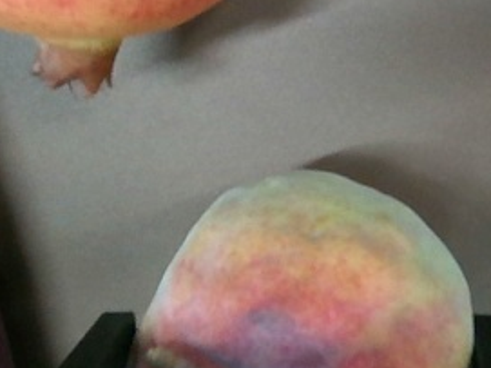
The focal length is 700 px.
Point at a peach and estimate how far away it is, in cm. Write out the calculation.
Location: (312, 294)
Edges: (138, 345), (470, 345)
Apparent size = 470 - 138 = 332 px
Actual size ~ 6.4 cm
Distance = focal length * actual size / apparent size = 700 * 6.4 / 332 = 13.5 cm
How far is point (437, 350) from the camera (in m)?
0.13
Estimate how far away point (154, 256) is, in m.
0.19
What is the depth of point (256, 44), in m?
0.18
